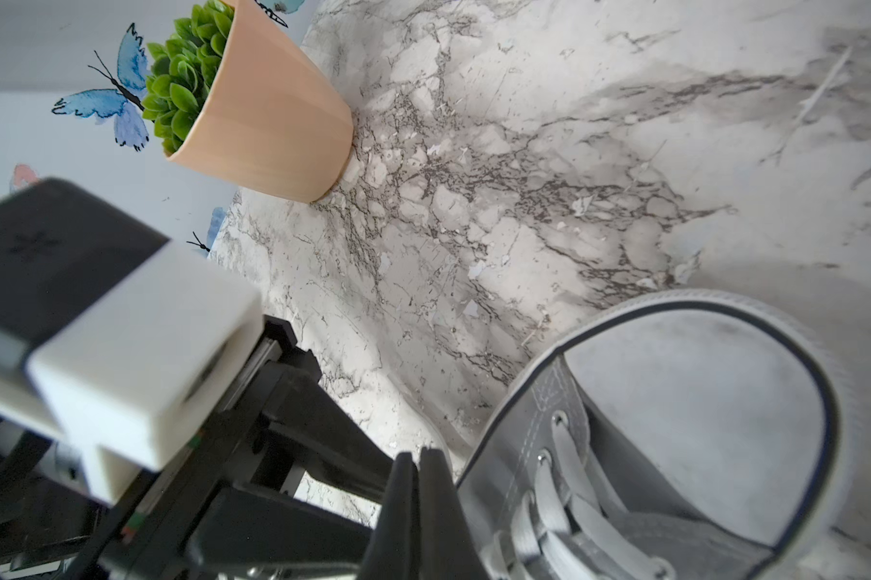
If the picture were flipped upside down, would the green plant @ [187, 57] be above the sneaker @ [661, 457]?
no
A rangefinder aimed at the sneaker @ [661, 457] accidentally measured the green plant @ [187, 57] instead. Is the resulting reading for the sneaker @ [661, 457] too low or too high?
too high
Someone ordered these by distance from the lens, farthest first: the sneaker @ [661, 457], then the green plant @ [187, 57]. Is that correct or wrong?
wrong
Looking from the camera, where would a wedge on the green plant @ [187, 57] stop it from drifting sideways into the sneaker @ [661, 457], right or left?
right
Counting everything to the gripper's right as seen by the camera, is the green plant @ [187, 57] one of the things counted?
no
